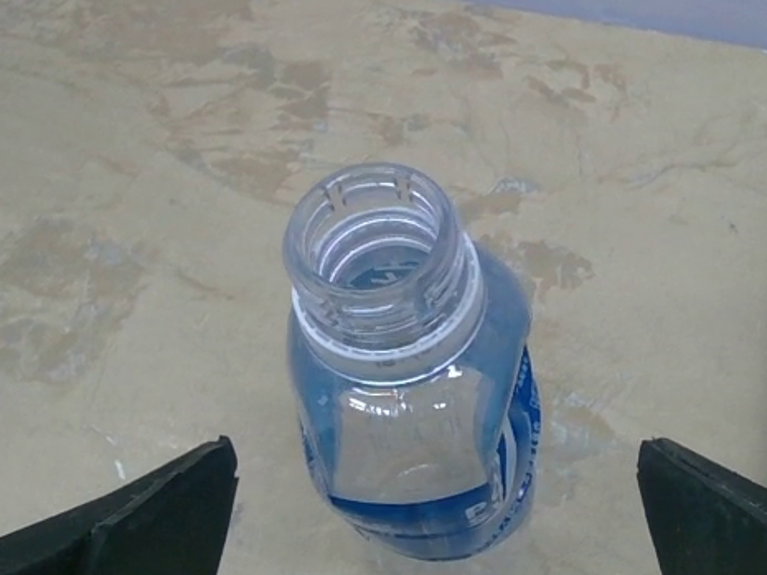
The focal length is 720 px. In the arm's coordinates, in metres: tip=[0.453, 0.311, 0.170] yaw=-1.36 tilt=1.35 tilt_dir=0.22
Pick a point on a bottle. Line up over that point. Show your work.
Bottle: pixel (408, 303)
Spot straight below the gripper: (436, 464)
Offset right in the picture ≈ -0.005 m
Offset up in the picture ≈ 0.007 m
Picture right, in the arm's axes = (cos(yaw), sin(yaw)) = (cos(-1.36), sin(-1.36)) = (0.209, -0.978)
Picture up, in the arm's axes = (-sin(yaw), cos(yaw)) = (0.978, 0.209)
Move = offset right × picture right + offset up × picture up = -0.005 × (0.209, -0.978) + 0.007 × (0.978, 0.209) = (0.006, 0.006) m
Target = tip + move = (0.453, 0.311) + (0.006, 0.006) = (0.459, 0.317) m
Distance to move = √(0.006² + 0.006²) = 0.008 m
Already lined up (within 0.02 m)? 0.008 < 0.02, so yes
